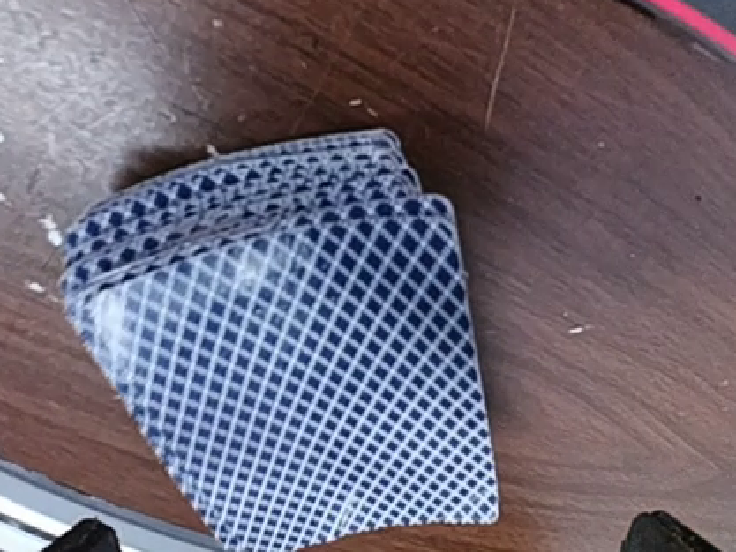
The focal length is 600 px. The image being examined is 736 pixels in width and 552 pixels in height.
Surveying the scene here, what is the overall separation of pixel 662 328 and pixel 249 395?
103 mm

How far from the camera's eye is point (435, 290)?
3.82 inches

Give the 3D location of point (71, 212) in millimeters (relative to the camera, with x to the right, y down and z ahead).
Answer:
(-60, -12, 111)

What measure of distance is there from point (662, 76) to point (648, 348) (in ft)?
0.23

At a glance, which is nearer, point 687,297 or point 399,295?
point 399,295

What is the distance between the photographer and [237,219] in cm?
9.2

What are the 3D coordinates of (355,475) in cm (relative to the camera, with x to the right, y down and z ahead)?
(-0.2, 4.0, 11.7)

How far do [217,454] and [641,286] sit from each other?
0.329 ft

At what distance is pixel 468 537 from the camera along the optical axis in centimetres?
18.3

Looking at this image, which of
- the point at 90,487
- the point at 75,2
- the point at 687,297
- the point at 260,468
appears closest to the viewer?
the point at 75,2

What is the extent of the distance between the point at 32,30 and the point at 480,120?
8.5cm

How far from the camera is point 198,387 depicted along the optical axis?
98 millimetres

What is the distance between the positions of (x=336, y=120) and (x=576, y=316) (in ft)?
0.24

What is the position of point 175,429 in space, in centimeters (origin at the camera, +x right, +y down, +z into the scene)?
(-3.4, 2.8, 10.2)

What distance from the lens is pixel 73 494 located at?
163 millimetres

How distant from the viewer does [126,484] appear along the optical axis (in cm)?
15.9

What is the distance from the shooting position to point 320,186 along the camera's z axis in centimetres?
9.4

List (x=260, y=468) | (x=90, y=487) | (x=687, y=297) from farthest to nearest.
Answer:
(x=90, y=487) → (x=687, y=297) → (x=260, y=468)

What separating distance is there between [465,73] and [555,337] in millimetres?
68

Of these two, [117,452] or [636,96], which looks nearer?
[636,96]

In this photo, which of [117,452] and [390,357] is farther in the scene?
[117,452]

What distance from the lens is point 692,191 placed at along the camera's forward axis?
0.12 m

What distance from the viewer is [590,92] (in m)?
0.10
